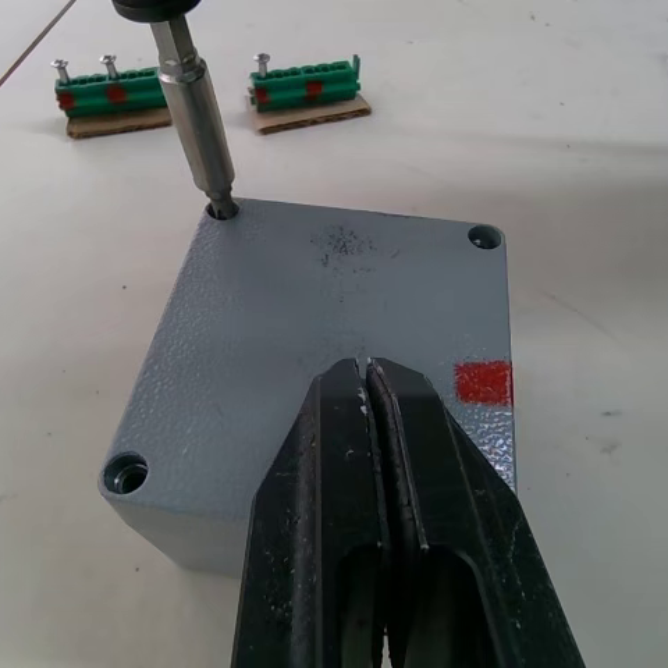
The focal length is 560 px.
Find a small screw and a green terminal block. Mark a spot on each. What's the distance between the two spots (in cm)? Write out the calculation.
Small screw: at (107, 59), depth ~ 22.3 cm
Green terminal block: at (330, 82), depth ~ 23.7 cm
Offset in the image plane ~ 9.1 cm
Depth offset = 23.7 - 22.3 = 1.4 cm
Straight-line distance = sqrt(offset in the image plane**2 + depth offset**2) = sqrt(9.1**2 + 1.4**2) = 9.2 cm
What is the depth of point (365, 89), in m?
0.258
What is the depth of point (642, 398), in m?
0.167
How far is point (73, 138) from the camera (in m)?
0.238
